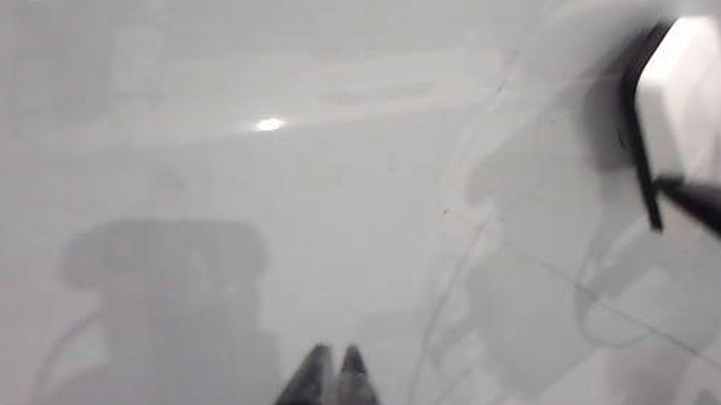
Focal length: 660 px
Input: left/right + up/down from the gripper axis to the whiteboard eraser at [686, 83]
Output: 14.8 centimetres right / 6.8 centimetres down
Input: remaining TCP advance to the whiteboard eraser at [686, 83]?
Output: 22.8 centimetres
